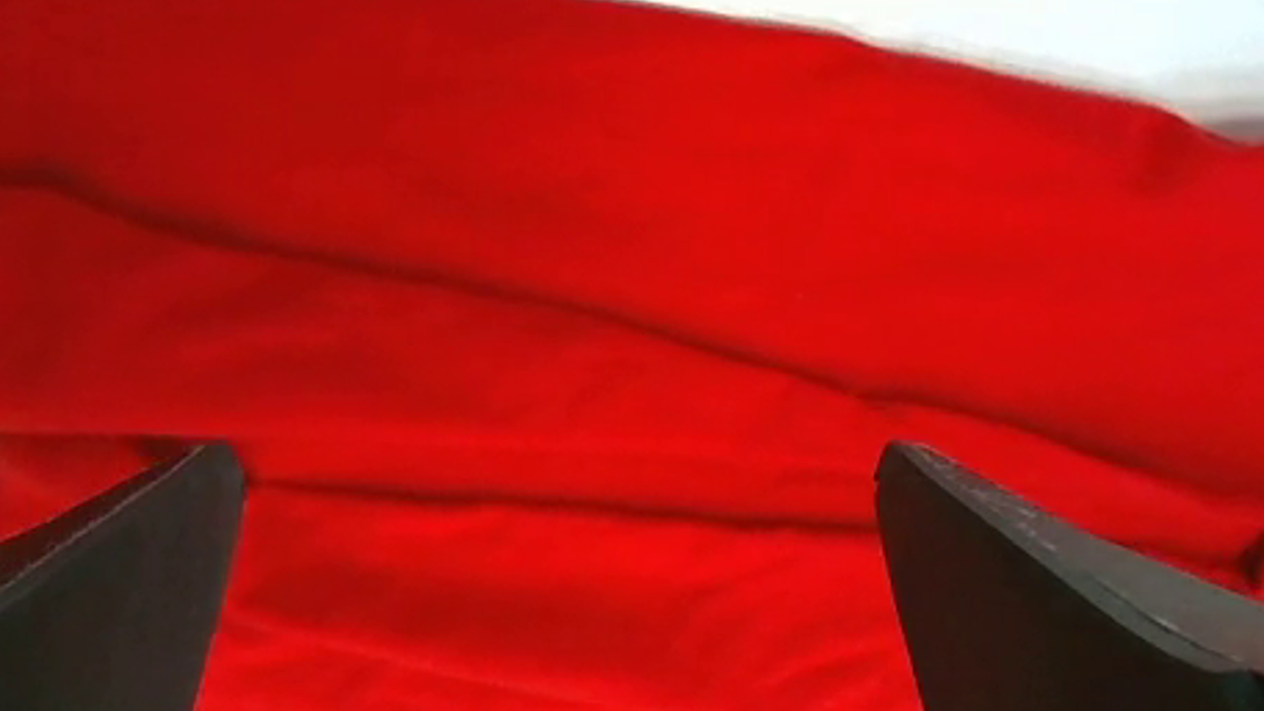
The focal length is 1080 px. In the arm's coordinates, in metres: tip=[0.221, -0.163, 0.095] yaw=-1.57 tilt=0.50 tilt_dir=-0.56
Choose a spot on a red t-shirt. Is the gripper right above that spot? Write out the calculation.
Red t-shirt: at (587, 297)
Where the gripper would land: (425, 255)
Error right in the picture: about 0.035 m
Error up in the picture: about -0.012 m
Picture right, in the arm's axes = (cos(yaw), sin(yaw)) = (cos(-1.57), sin(-1.57)) = (0.001, -1.000)
Picture up, in the arm's axes = (-sin(yaw), cos(yaw)) = (1.000, 0.001)
Move = error right * picture right + error up * picture up = 0.035 * (0.001, -1.000) + (-0.012) * (1.000, 0.001) = (-0.012, -0.035) m
New position = tip + move = (0.221, -0.163) + (-0.012, -0.035) = (0.209, -0.198) m
Distance to move = sqrt((-0.012)^2 + (-0.035)^2) = 0.037 m
Lined up (within 0.02 m)? 0.037 >= 0.02, so no
